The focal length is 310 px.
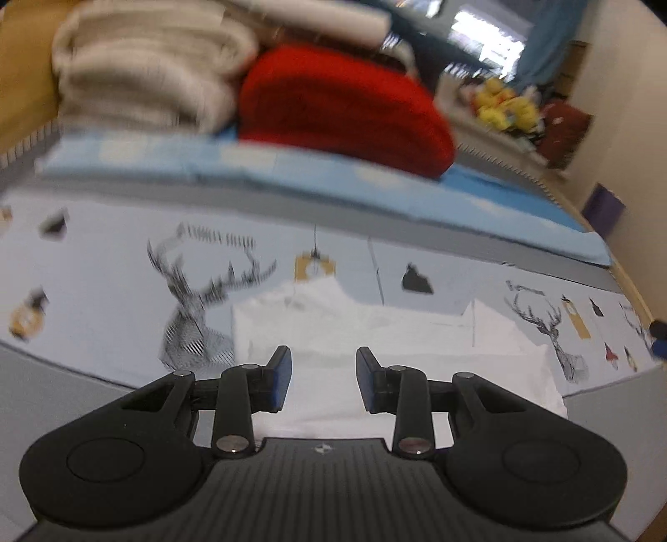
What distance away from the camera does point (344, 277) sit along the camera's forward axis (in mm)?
454

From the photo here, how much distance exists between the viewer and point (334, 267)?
1.516 feet

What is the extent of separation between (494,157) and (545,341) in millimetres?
1081

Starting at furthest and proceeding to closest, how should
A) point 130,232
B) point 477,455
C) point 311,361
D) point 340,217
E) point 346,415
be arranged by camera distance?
point 340,217, point 130,232, point 311,361, point 346,415, point 477,455

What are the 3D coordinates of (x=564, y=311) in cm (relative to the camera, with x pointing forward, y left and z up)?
(54.7, -54.0, -7.2)

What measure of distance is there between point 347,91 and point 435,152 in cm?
27.5

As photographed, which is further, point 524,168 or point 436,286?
point 524,168

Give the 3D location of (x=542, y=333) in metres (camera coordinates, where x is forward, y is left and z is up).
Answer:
(0.475, -0.408, -0.102)

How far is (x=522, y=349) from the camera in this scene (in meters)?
0.435

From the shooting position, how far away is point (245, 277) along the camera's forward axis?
0.406 meters

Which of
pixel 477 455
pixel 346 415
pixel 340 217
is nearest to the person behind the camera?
pixel 477 455

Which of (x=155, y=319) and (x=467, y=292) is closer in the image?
(x=155, y=319)

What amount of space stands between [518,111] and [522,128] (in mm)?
94

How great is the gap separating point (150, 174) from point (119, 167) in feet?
0.269

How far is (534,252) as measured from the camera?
697 mm

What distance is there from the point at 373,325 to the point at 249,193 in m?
0.335

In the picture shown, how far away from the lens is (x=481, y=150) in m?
1.194

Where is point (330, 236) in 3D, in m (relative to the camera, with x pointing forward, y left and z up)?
(0.515, -0.008, 0.071)

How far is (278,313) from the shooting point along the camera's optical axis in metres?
0.378

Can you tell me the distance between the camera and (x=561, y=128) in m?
1.078

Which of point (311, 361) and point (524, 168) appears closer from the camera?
point (311, 361)

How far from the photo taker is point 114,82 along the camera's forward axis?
0.511m

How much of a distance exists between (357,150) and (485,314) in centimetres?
49.1
